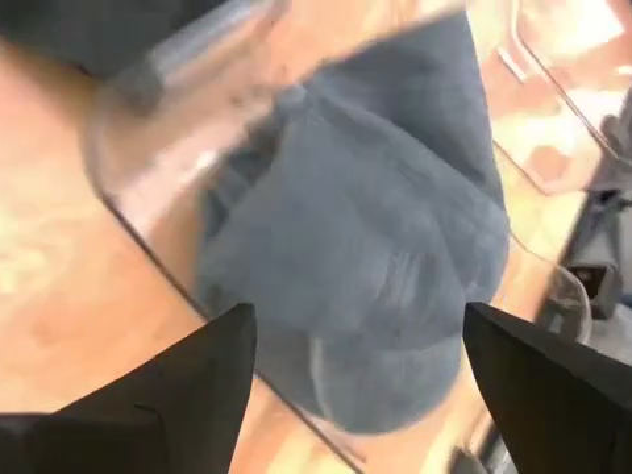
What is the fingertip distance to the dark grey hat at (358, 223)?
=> 3.1 in away.
